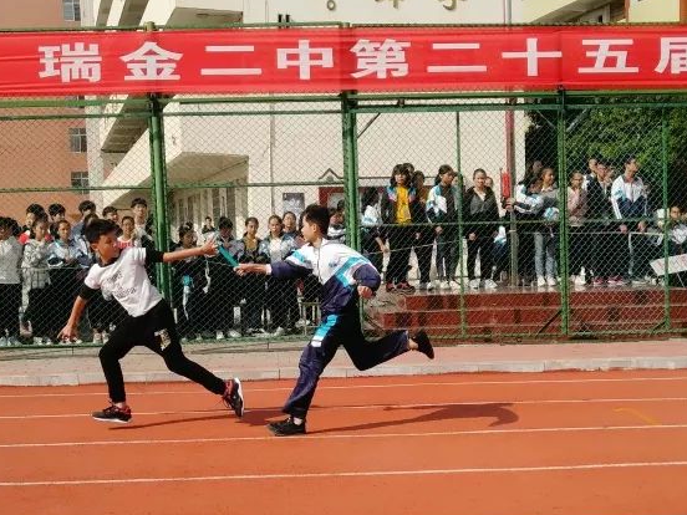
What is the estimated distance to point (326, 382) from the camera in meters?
9.72

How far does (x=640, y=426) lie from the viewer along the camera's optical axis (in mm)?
7506

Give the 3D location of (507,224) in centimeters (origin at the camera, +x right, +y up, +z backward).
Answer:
(210, 43, -1142)

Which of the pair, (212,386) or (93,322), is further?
(93,322)

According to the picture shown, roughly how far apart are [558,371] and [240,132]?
30.7ft

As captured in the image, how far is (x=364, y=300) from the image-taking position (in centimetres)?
1148

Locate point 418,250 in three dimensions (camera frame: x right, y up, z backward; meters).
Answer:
(0.99, 0.09, -11.71)

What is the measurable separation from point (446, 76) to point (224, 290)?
3.97 m

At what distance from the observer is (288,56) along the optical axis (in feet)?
35.6

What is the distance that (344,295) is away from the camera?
23.4ft

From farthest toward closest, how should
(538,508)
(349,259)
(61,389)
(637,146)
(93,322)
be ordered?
(637,146) → (93,322) → (61,389) → (349,259) → (538,508)

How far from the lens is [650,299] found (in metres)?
12.0

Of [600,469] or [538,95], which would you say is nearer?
[600,469]

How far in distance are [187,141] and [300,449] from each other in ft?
37.6

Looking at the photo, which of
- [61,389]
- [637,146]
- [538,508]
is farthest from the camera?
[637,146]

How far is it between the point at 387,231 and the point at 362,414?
12.9 feet

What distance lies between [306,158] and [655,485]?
12543mm

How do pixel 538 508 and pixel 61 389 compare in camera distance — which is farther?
pixel 61 389

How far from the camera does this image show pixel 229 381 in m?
7.86

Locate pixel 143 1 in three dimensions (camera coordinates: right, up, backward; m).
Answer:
(-6.76, 8.65, -29.66)

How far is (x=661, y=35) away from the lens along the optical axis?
37.0 feet

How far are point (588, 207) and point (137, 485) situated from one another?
7817 millimetres

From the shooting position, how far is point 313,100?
1112cm
